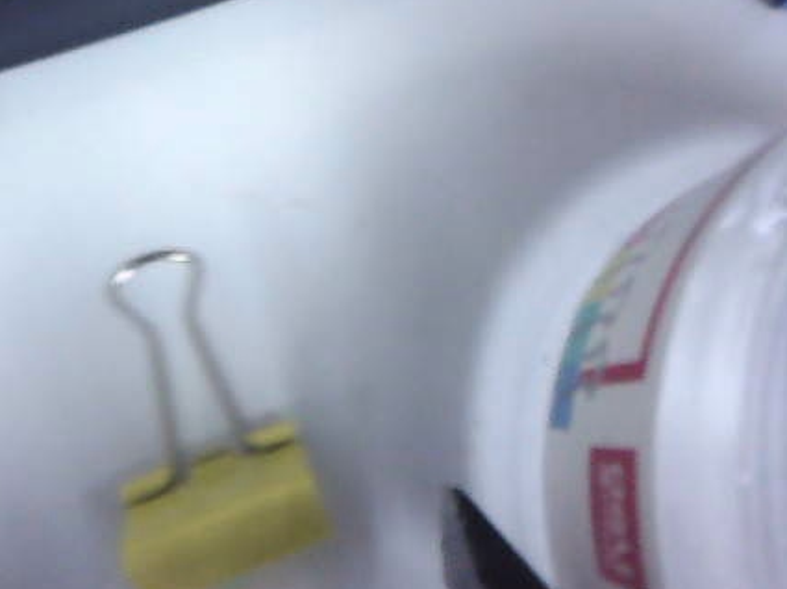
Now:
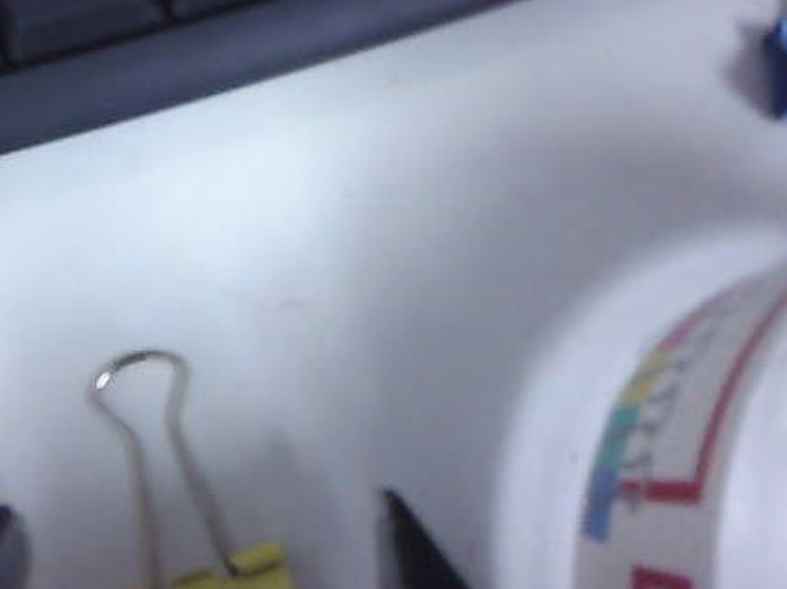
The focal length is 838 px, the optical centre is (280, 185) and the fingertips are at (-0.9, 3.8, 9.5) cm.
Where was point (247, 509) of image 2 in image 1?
[259, 392]
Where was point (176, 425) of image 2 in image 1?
[192, 315]
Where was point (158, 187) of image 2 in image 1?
[167, 97]
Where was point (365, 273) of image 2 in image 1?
[367, 175]
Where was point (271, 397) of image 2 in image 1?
[280, 289]
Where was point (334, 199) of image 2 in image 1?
[338, 104]
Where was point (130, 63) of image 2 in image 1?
out of view
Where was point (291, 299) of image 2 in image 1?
[295, 202]
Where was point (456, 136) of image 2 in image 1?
[458, 38]
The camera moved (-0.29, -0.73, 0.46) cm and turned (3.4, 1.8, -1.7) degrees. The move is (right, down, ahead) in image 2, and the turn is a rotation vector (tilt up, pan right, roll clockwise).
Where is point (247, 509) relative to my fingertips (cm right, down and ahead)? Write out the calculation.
Match in image 1: (259, 392)
Lens distortion: small
Corrected for the turn = (259, 392) rotated by (-3.4, -1.8, 1.7) degrees = (225, 445)
Parallax in y = 445 - 509 = -64 px
Pixels from centre = 445 - 185 = 260 px
Depth = (focal length * move down - pixels from centre * move ahead) / parallax = (838 * (-0.73) - 260 * 0.46) / (-64) = (-611.74 - 119.6) / (-64) = -731.34 / (-64) = 11.4 cm
Right of the camera = (x - centre x) * depth / focal length = (247 - 280) * 11.4 / 838 = -0.4 cm
Down from the camera = (y - centre y) * depth / focal length = (509 - 185) * 11.4 / 838 = 4.4 cm
From the fingertips = (right, down, depth) - fingertips = (-0.4, 4.4, 11.4) - (-0.9, 3.8, 9.5) = (0.5, 0.6, 1.9) cm
Between the fingers? maybe
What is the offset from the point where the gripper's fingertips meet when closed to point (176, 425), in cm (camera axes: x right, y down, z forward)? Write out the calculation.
Match in image 1: (192, 315)
Lens distortion: small
Corrected for the turn = (192, 315) rotated by (-3.4, -1.8, 1.7) degrees = (160, 364)
Parallax in y = 364 - 425 = -61 px
Pixels from centre = 364 - 185 = 179 px
Depth = (focal length * move down - pixels from centre * move ahead) / parallax = (838 * (-0.73) - 179 * 0.46) / (-61) = (-611.74 - 82.34) / (-61) = -694.08 / (-61) = 11.4 cm
Right of the camera = (x - centre x) * depth / focal length = (176 - 280) * 11.4 / 838 = -1.4 cm
Down from the camera = (y - centre y) * depth / focal length = (425 - 185) * 11.4 / 838 = 3.3 cm
From the fingertips = (right, down, depth) - fingertips = (-1.4, 3.3, 11.4) - (-0.9, 3.8, 9.5) = (-0.5, -0.5, 1.9) cm
Between the fingers? no
